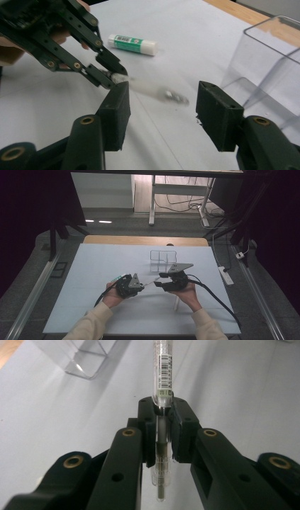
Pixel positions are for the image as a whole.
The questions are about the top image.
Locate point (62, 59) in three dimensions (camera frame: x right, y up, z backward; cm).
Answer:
(-8.2, 2.4, -14.4)

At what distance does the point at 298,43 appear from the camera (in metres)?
0.165

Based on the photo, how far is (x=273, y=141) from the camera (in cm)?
5.5

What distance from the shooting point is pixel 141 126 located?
20.4 cm

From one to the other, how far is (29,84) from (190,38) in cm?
31.2

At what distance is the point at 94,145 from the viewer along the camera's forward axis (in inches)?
2.11

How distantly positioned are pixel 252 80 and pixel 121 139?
0.155 m

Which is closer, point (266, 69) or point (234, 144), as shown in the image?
point (234, 144)

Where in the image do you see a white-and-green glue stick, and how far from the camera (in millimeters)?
(132, 44), 283 millimeters

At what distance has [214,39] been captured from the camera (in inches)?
12.17

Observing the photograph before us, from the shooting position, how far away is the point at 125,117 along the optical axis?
8.8 cm

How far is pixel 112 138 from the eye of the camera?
7.3 centimetres

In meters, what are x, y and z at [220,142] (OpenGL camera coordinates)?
(0.035, -0.029, -0.077)

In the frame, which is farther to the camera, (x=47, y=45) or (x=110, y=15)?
(x=110, y=15)

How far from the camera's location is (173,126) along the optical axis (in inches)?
7.92

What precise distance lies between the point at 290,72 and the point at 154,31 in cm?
26.3

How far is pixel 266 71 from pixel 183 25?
0.239m

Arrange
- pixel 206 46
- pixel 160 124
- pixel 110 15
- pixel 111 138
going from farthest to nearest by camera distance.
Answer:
pixel 110 15
pixel 206 46
pixel 160 124
pixel 111 138
